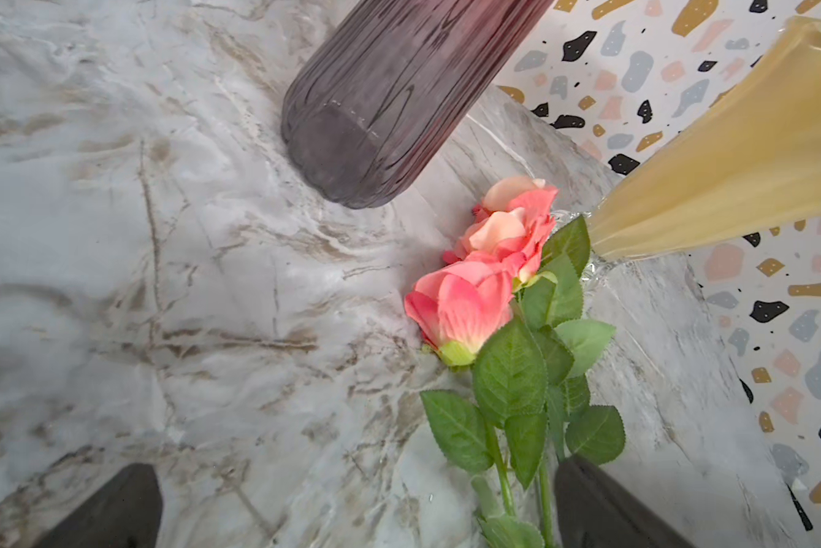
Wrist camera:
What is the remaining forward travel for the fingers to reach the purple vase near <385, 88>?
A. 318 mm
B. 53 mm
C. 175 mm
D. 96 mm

C

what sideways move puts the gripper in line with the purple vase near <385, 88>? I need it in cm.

right by 1.6 cm

